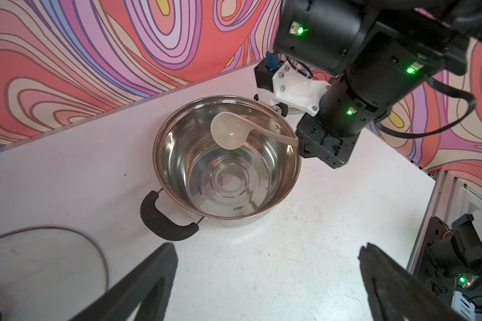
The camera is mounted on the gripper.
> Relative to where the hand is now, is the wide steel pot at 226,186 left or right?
Pretty sure it's left.
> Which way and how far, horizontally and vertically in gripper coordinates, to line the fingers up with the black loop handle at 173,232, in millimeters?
Move 124 mm left and 118 mm down.
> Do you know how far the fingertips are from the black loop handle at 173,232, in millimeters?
About 205 mm straight-line.
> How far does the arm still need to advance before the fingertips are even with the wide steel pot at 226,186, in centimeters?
Around 28 cm forward.
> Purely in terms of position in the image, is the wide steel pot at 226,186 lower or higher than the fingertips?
The wide steel pot at 226,186 is higher in the image.
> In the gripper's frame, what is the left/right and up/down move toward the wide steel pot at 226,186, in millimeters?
Move the gripper 95 mm left and 181 mm down.
